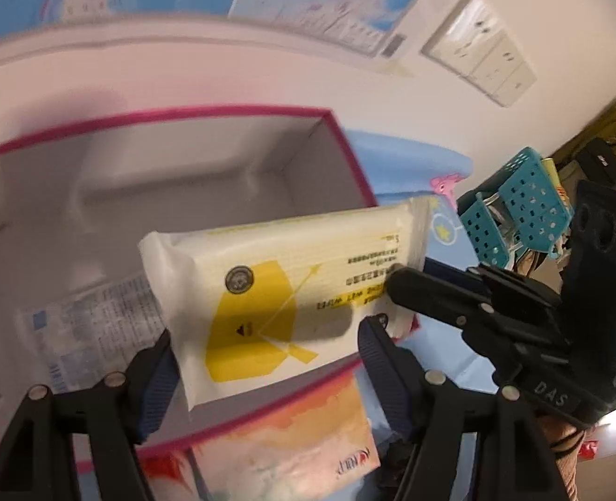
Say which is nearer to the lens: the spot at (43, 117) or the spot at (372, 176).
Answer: The spot at (43, 117) is nearer the lens.
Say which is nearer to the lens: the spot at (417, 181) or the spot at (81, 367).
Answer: The spot at (81, 367) is nearer the lens.
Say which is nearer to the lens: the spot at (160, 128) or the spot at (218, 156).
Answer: The spot at (160, 128) is nearer the lens.
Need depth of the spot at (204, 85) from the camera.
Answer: 17.8 cm or so.
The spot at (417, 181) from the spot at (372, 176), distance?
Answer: Straight line: 11.6 cm.
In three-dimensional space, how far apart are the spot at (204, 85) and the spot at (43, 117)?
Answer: I'd say 12.8 cm.
